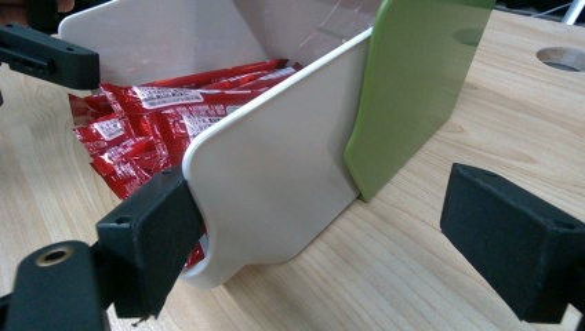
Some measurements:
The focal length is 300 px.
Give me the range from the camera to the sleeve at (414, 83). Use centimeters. Roughly 15.1 cm from the viewpoint.
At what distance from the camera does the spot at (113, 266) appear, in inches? 2.4 in.
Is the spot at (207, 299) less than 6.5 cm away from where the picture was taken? no
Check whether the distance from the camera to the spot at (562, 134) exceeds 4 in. yes
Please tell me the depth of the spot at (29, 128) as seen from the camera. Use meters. That's 0.281 m.
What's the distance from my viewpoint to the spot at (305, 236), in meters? The depth is 0.165 m.
